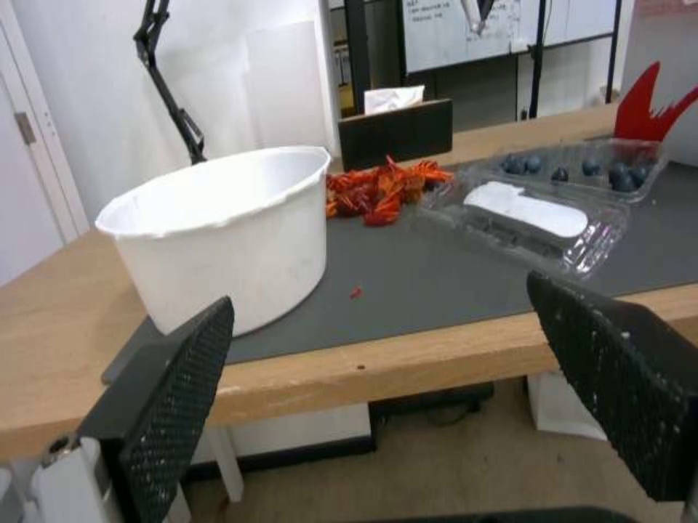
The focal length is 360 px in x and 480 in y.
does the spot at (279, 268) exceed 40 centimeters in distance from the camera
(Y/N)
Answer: N
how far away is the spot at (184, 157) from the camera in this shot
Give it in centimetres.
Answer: 87.1
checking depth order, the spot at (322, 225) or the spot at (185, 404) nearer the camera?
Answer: spot at (185, 404)
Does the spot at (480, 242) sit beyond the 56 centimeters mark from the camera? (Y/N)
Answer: N
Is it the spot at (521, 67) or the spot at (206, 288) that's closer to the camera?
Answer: spot at (206, 288)
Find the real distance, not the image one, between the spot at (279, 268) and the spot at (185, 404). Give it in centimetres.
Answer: 22.5
